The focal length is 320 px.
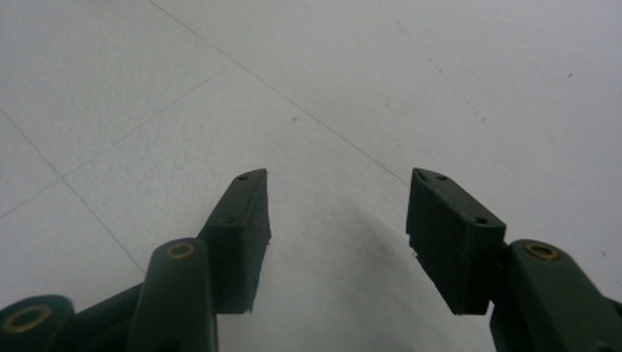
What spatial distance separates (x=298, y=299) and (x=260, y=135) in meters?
0.071

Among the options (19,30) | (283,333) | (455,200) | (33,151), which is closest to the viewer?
(455,200)

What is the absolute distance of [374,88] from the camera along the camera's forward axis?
0.521ft

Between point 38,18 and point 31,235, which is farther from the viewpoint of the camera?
point 38,18

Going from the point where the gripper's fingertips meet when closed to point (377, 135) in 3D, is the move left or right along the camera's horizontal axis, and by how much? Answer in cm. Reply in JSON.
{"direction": "right", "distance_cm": 2.2}

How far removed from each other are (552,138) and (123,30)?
0.224 metres

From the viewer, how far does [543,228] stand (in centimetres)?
12.8

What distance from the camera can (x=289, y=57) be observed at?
0.166 metres

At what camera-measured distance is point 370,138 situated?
0.144 m

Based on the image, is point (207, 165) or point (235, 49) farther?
point (235, 49)

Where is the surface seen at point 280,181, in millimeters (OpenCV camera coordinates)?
(-12, 2, 131)

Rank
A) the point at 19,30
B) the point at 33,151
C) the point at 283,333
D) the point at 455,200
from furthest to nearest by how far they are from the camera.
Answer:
the point at 19,30 → the point at 33,151 → the point at 283,333 → the point at 455,200

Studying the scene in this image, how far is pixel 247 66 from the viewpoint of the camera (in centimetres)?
16.1

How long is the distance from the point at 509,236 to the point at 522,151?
4.5 centimetres

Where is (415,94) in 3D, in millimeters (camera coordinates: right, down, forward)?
(53, -40, 159)

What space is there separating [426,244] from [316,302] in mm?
46

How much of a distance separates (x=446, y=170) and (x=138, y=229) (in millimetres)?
127

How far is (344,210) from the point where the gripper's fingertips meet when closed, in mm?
17

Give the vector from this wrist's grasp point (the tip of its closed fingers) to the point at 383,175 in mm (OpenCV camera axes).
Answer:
(22, -7, 23)

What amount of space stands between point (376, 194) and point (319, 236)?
3.0 centimetres

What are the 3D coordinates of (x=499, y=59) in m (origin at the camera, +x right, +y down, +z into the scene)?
(0.105, -0.064, 0.175)

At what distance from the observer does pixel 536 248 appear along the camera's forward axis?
0.061m

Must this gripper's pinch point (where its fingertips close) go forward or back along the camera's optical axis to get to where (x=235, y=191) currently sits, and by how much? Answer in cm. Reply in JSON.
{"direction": "back", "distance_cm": 2.8}

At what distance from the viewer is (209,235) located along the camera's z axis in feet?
0.225

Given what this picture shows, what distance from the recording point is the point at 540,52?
18.0 cm

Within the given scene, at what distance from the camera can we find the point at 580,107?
16.1 cm
